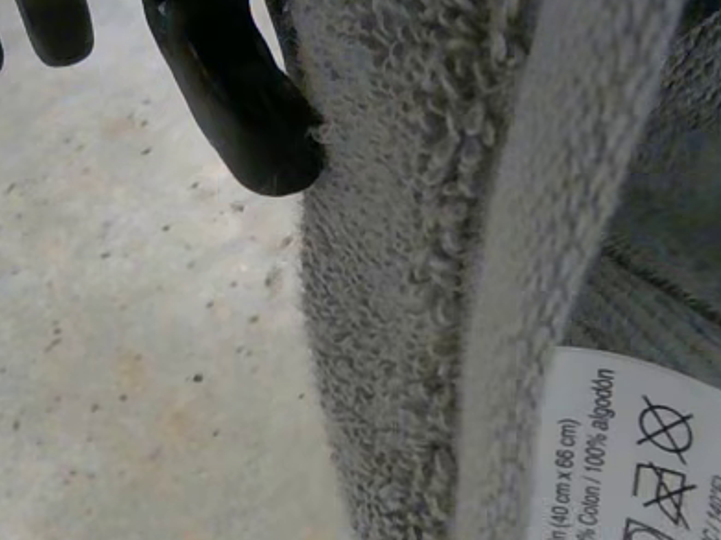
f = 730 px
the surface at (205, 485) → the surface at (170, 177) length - 11.8 in
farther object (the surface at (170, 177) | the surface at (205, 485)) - the surface at (170, 177)
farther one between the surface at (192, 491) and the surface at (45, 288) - the surface at (45, 288)
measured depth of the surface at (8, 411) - 22.9 in
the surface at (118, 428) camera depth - 22.0 in
